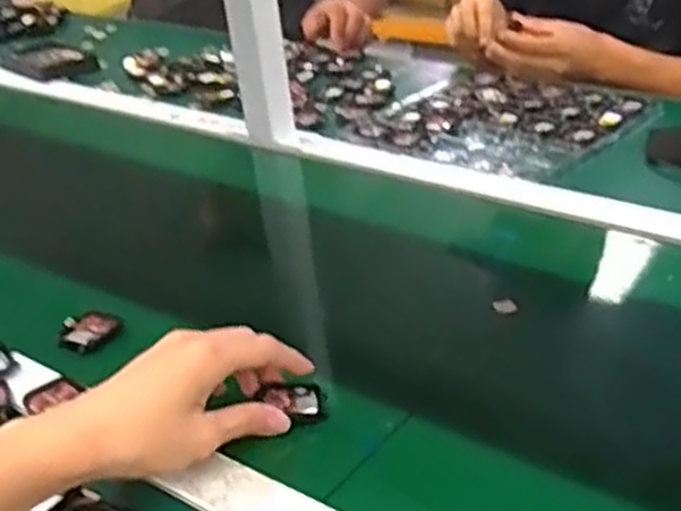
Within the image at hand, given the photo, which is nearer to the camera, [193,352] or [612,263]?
[193,352]

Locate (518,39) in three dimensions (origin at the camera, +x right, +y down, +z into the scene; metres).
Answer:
(0.226, -0.271, 1.105)

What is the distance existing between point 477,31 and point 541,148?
287 mm

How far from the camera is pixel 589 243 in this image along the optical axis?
1.300 meters

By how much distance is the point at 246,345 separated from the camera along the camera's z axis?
0.539m

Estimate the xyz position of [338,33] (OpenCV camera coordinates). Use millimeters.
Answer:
(0, -315, 1277)

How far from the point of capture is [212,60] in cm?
121.8

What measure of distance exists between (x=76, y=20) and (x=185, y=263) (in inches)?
18.25

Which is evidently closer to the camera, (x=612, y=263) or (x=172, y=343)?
(x=172, y=343)

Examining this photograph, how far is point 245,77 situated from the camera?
0.985m

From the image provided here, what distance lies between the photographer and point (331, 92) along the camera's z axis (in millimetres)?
1136

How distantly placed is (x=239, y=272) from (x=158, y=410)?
1137mm

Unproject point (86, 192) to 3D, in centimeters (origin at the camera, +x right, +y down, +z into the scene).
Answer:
(-49.7, -12.0, 176.6)

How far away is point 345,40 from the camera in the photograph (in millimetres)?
1274

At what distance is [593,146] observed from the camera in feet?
3.004

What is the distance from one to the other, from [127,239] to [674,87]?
3.514 feet

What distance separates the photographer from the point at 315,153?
975 millimetres

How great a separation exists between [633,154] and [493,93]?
0.233 metres

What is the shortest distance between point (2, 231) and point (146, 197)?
31.4cm

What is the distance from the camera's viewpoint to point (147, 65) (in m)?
1.286
